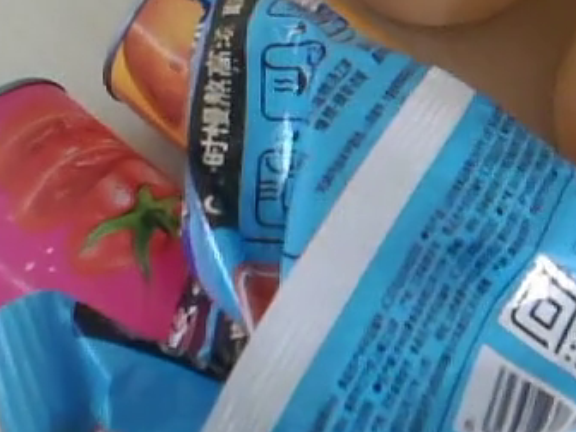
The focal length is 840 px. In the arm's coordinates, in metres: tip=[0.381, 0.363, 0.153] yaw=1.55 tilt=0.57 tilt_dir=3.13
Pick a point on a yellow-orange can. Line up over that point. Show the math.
Yellow-orange can: pixel (146, 72)
Spot straight below the gripper: (319, 370)
Offset right in the picture ≈ -0.048 m
Offset up in the picture ≈ 0.078 m
Picture right, in the arm's axes = (cos(yaw), sin(yaw)) = (cos(1.55), sin(1.55)) = (0.021, 1.000)
Picture up, in the arm's axes = (-sin(yaw), cos(yaw)) = (-1.000, 0.021)
Move = offset right × picture right + offset up × picture up = -0.048 × (0.021, 1.000) + 0.078 × (-1.000, 0.021) = (-0.079, -0.046) m
Target = tip + move = (0.381, 0.363) + (-0.079, -0.046) = (0.302, 0.317) m
Length of the move = √((-0.079)² + (-0.046)²) = 0.091 m
Lined up already (within 0.02 m)? 0.091 ≥ 0.02, so no
